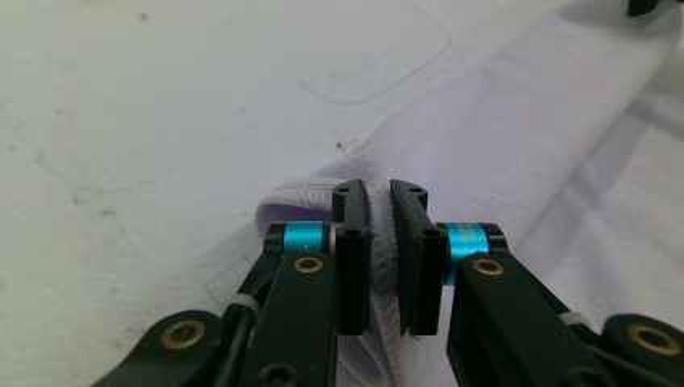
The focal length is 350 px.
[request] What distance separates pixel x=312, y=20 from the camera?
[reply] 253 mm
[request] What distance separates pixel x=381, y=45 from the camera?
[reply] 250 mm
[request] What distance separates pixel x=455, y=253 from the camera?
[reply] 81 mm
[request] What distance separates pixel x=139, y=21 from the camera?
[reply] 218 mm
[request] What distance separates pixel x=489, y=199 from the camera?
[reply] 171 mm
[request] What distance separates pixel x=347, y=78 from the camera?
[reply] 224 mm
